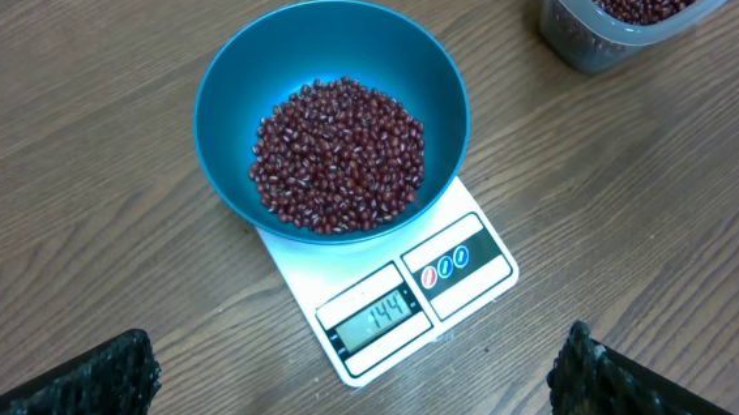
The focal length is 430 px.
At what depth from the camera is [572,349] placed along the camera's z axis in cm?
9.6

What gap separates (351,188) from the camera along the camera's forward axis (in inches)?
11.55

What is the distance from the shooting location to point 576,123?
37.8 centimetres

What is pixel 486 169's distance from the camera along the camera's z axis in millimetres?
362

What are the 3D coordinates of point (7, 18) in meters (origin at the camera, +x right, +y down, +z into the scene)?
(-0.352, -0.183, 0.401)

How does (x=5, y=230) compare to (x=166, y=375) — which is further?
(x=5, y=230)

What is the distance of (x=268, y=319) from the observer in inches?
12.54

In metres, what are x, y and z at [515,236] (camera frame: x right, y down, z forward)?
(0.117, 0.024, 0.343)

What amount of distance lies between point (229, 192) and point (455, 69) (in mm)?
161

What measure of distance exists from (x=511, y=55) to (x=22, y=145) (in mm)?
445

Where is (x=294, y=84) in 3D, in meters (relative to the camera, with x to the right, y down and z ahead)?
(-0.058, -0.096, 0.327)

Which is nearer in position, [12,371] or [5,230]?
[12,371]

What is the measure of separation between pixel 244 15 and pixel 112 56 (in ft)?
0.424

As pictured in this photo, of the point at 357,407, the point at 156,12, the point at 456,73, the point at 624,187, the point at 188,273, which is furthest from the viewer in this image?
the point at 156,12

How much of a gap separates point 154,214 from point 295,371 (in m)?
0.170

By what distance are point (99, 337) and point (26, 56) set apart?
0.278 meters

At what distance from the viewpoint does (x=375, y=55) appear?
0.314 m

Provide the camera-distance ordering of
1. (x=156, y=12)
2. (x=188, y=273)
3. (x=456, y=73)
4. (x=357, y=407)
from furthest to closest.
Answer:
1. (x=156, y=12)
2. (x=188, y=273)
3. (x=357, y=407)
4. (x=456, y=73)

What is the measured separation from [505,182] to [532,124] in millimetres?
62

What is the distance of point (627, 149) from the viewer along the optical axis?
37.1 centimetres

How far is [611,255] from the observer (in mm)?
341

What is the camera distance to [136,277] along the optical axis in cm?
32.6

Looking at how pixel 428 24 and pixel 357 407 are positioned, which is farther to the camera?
pixel 428 24
